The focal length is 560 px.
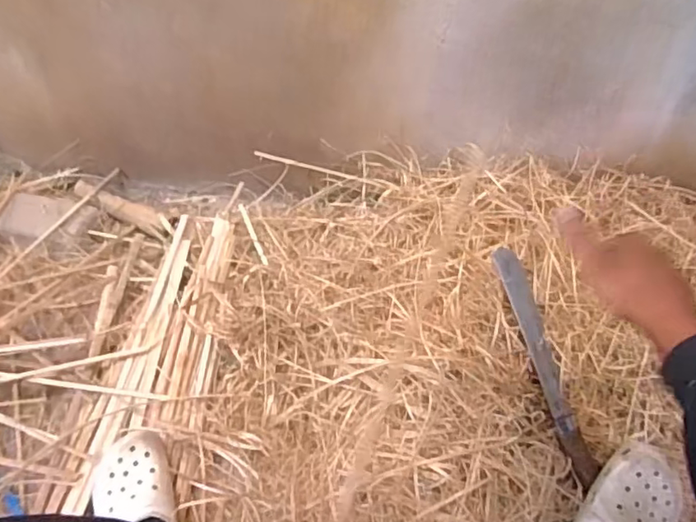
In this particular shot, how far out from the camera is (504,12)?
2.577 ft

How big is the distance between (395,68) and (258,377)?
540 millimetres

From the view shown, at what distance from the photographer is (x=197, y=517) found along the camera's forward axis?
31.96 inches

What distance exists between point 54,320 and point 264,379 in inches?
17.82

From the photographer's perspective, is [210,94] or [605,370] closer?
[605,370]

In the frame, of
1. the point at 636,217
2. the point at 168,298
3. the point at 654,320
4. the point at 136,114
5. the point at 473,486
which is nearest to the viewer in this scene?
the point at 654,320

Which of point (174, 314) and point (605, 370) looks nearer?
point (605, 370)

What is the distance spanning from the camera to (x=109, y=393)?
903mm

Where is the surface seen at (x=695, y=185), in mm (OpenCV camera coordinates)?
(590, -128, 946)

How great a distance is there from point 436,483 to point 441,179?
1.684 feet

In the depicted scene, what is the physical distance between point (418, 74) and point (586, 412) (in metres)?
0.571

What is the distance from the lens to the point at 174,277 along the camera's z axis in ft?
3.264

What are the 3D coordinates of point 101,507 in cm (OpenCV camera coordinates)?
(-33.7, 33.7, 76.2)

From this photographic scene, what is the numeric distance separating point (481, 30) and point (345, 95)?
0.815ft

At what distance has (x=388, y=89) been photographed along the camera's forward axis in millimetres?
925

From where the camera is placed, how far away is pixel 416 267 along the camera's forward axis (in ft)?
2.838

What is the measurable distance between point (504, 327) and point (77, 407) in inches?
26.97

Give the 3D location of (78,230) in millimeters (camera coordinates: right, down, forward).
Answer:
(-550, -63, 1137)

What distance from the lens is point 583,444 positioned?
0.774m

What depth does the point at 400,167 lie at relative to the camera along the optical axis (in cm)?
100.7

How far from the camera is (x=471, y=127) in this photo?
3.132 ft

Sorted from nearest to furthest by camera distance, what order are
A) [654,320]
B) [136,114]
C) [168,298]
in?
[654,320], [168,298], [136,114]
